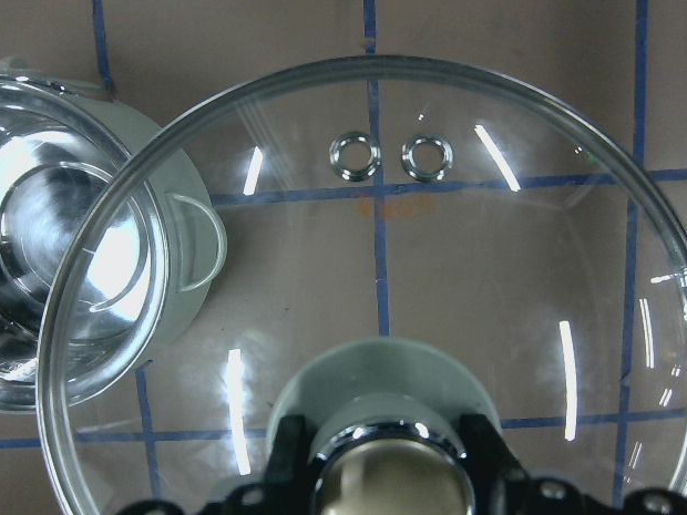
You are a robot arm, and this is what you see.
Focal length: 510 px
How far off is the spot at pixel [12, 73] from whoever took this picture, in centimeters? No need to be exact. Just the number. 35
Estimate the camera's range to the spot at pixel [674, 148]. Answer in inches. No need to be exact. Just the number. 18
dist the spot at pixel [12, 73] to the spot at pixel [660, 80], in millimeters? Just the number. 521
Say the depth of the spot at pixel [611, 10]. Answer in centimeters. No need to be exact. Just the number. 44
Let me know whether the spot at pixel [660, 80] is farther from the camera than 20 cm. Yes
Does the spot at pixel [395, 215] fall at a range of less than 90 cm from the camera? Yes
